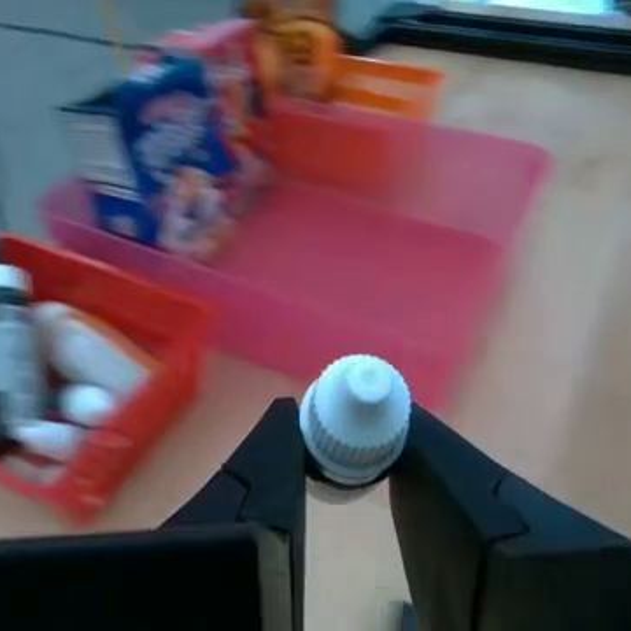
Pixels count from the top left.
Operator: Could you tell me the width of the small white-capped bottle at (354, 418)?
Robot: 1.9 cm
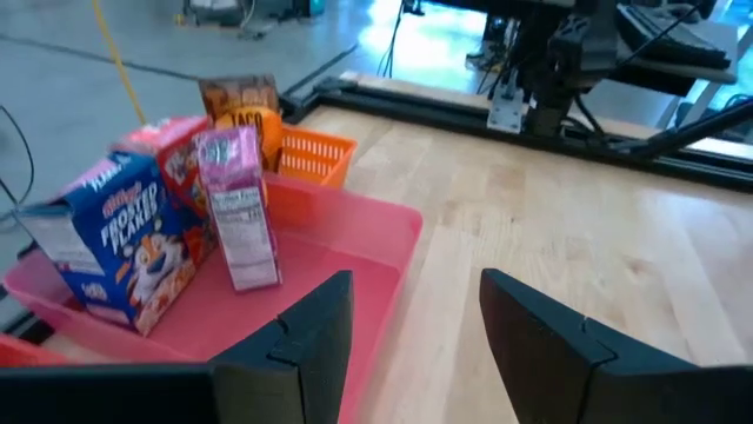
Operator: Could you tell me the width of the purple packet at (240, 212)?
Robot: 3.7 cm
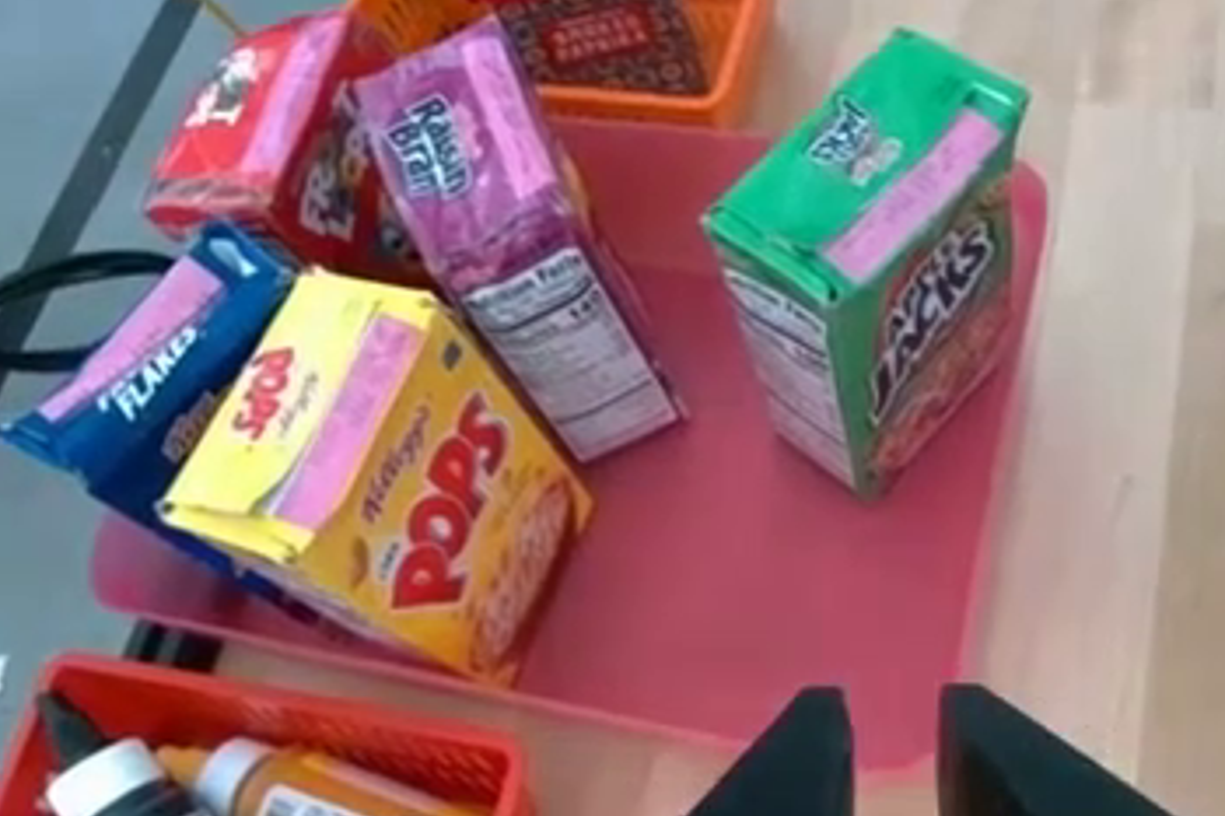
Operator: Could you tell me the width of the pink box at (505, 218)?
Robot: 4.0 cm
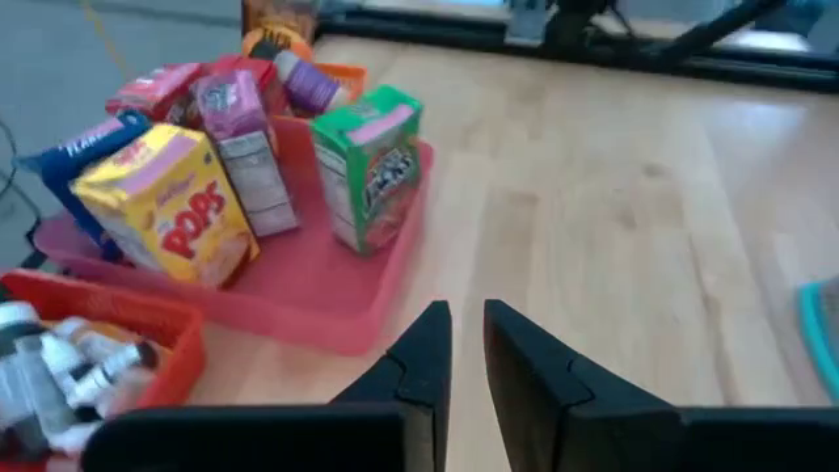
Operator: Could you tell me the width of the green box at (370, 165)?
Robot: 7.4 cm
